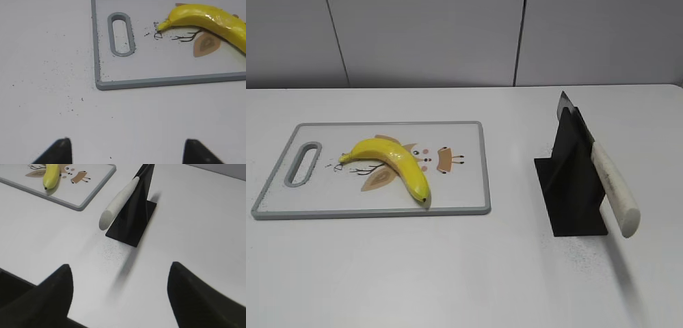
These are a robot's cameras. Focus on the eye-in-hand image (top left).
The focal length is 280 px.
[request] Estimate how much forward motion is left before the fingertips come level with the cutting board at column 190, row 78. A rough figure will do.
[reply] 0.29 metres
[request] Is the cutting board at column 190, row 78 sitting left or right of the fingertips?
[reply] right
